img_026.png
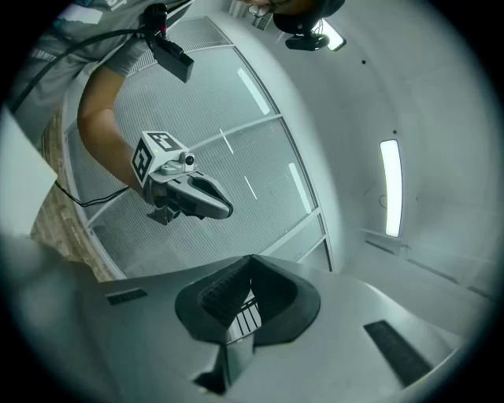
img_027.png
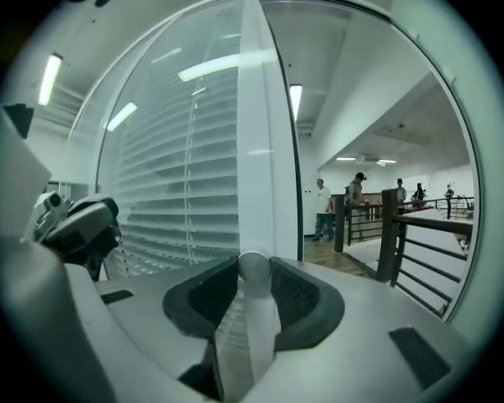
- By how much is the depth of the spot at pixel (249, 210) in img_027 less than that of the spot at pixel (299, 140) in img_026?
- 125.0 centimeters
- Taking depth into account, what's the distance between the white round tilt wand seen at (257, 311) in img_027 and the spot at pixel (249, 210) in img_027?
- 11.4 centimeters
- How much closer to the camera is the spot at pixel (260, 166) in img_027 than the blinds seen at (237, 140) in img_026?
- 90.5 centimeters
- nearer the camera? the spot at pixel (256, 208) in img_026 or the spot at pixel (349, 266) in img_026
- the spot at pixel (256, 208) in img_026
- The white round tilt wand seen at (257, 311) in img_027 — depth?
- 11.1 centimeters
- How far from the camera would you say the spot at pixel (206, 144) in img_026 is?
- 93.1 centimeters
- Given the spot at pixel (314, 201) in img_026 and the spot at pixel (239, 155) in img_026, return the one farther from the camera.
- the spot at pixel (314, 201) in img_026
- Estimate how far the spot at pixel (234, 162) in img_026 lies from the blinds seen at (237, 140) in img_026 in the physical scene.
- 20.0 centimeters
